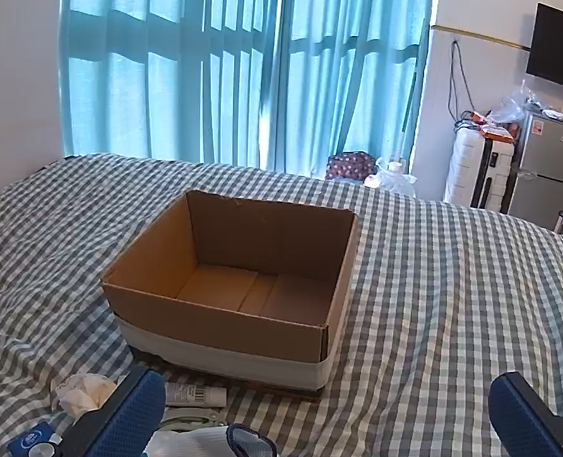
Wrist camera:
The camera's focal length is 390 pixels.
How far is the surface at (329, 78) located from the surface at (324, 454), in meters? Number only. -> 2.304
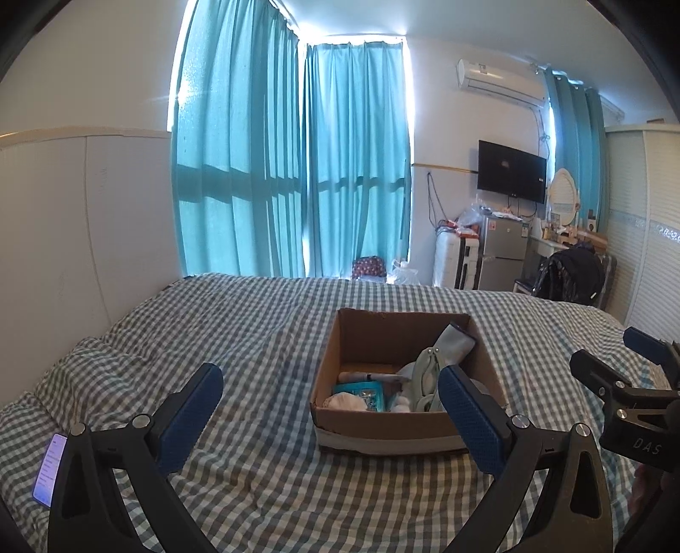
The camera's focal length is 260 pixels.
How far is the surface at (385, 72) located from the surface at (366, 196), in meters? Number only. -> 1.268
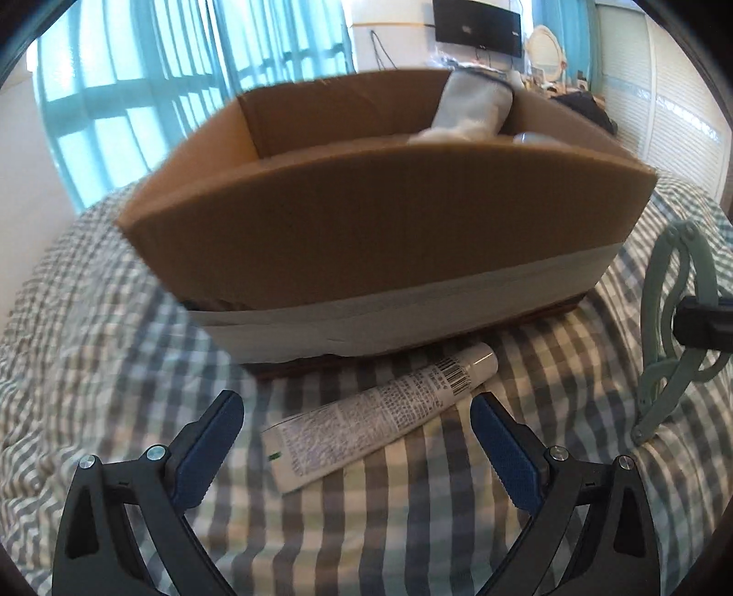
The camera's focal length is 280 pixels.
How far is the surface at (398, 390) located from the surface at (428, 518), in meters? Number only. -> 0.060
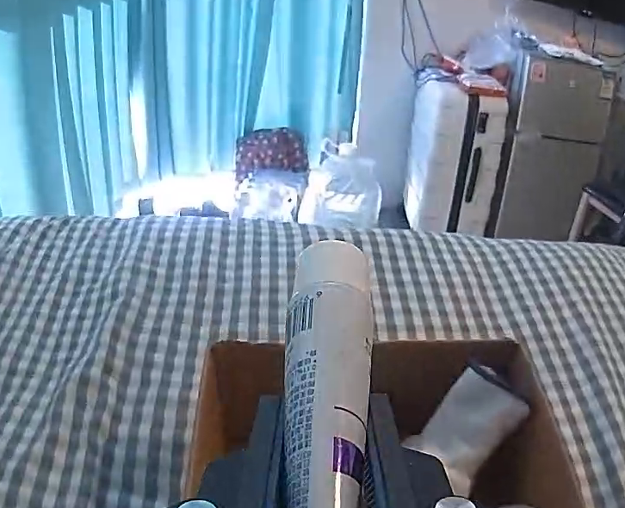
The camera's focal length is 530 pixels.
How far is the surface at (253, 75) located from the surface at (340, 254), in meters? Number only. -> 2.233
